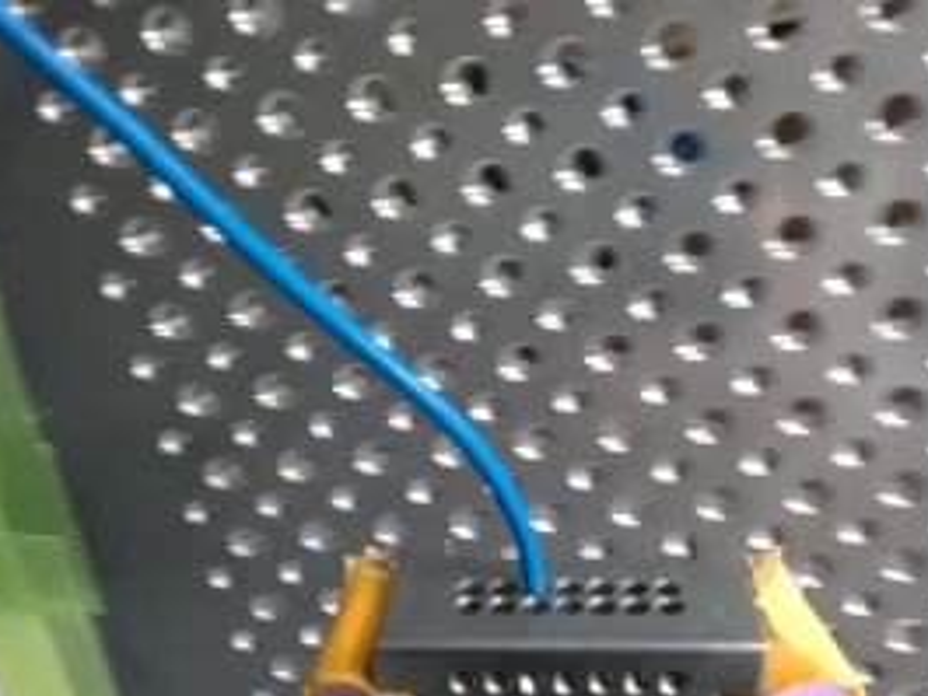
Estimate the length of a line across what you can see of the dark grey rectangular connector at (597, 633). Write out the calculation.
Physical size: about 4.0 cm
Endpoints: (383, 630), (761, 636)
Size in the image = sqrt((761 - 383)^2 + (636 - 630)^2) = 378 px
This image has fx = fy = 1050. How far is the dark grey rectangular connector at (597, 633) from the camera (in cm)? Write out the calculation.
Distance from the camera = focal length * physical size / size in the image = 1050 * 4.0 / 378 = 11.1 cm
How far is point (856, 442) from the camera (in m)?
0.234
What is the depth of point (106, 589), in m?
0.286
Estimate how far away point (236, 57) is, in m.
0.215
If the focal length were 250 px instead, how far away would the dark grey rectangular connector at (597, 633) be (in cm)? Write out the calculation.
Distance from the camera = focal length * physical size / size in the image = 250 * 4.0 / 378 = 2.6 cm
